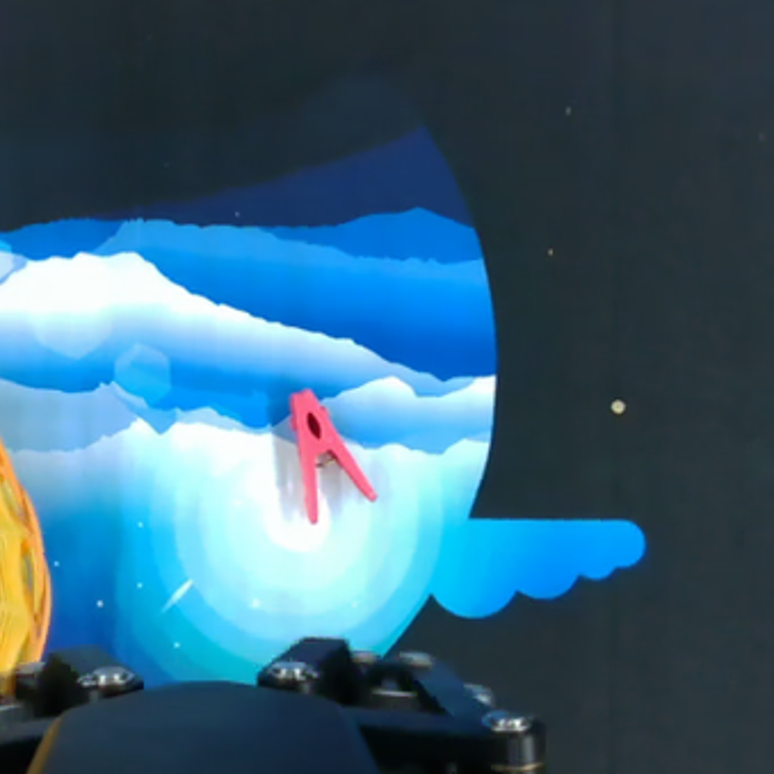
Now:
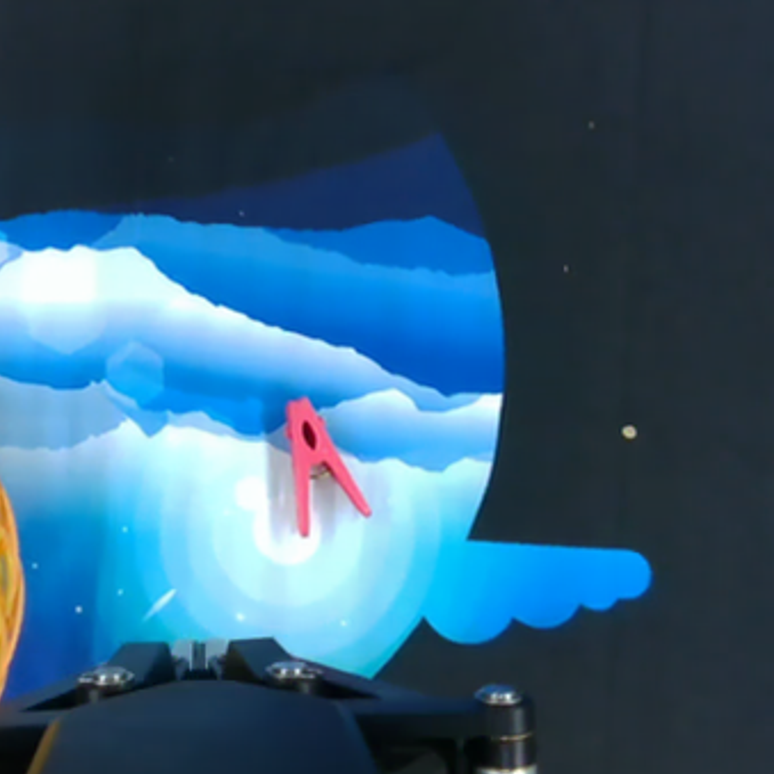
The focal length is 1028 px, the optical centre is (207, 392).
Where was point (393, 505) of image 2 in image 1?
[397, 488]
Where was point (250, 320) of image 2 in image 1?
[251, 318]
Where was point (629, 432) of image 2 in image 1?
[617, 407]
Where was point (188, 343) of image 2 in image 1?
[193, 343]
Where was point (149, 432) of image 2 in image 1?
[159, 430]
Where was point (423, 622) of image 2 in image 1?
[431, 599]
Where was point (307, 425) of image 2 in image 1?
[311, 416]
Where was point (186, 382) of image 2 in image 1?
[193, 380]
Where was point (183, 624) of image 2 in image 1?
[202, 613]
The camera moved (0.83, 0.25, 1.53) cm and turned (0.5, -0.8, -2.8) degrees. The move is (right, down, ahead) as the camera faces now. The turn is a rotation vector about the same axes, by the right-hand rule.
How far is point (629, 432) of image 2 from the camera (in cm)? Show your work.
Same point in image 1: (617, 407)
Lens distortion: small
With the camera's turn undone = (617, 407) rotated by (-0.5, 0.8, 2.8) degrees = (632, 437)
Parallax in y = 437 - 432 = 5 px, too small to triangulate
Estimated depth ≈ 43.5 cm
